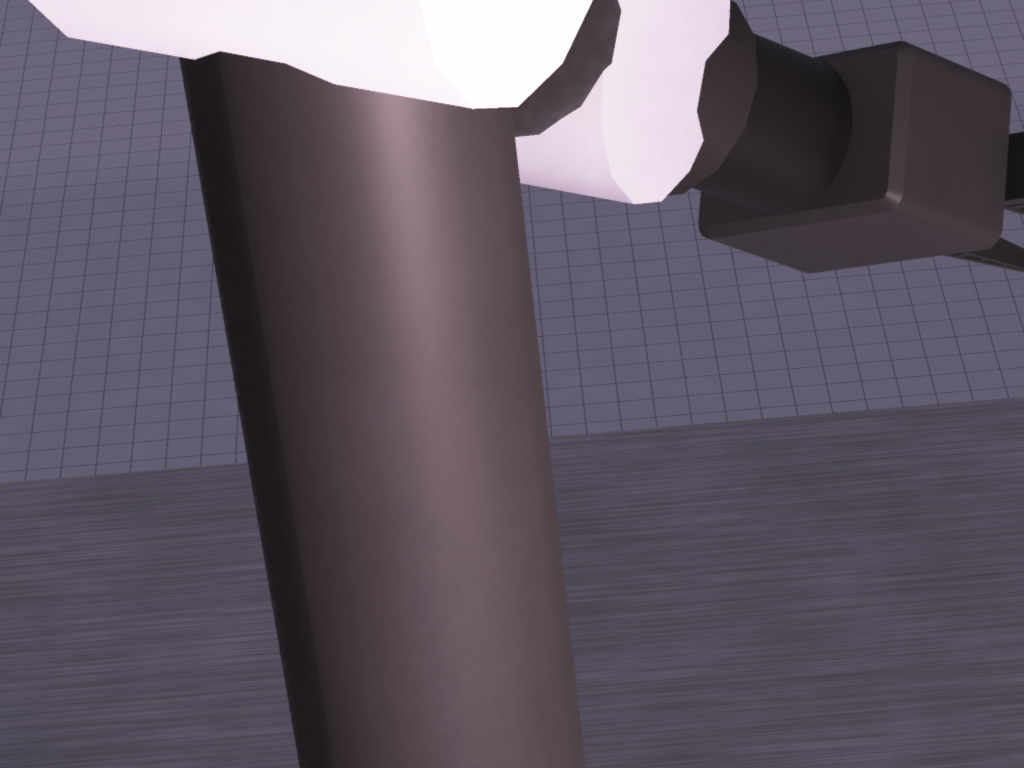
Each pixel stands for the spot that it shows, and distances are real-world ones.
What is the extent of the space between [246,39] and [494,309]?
0.307 ft

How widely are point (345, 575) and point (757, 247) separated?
0.446 metres

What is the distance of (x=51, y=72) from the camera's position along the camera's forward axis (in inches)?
131.95

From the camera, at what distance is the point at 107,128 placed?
3.247 metres

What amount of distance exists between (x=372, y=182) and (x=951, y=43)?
8.365 ft

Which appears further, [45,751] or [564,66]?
[45,751]

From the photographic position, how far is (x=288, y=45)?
2.422ft

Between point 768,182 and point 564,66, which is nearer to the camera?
point 564,66

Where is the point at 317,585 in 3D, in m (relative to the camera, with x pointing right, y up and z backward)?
(-0.045, -0.046, -0.833)

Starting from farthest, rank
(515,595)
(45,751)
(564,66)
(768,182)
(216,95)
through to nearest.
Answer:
1. (45,751)
2. (768,182)
3. (564,66)
4. (515,595)
5. (216,95)

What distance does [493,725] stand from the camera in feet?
2.803

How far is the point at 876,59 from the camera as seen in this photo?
1198mm

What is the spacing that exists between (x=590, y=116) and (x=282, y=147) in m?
0.323

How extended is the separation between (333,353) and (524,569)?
8.2cm

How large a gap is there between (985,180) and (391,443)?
1.496 feet

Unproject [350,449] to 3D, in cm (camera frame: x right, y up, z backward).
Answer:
(-3.6, -1.5, -80.5)

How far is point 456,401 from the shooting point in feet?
2.635

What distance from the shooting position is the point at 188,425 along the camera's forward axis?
2808 millimetres

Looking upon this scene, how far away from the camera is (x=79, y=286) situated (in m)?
3.006

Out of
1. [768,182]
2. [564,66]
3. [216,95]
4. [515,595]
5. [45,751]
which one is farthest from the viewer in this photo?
[45,751]

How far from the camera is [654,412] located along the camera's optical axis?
2774mm

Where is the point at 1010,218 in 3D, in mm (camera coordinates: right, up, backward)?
(411, 136, -2988)

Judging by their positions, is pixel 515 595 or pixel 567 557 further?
pixel 567 557
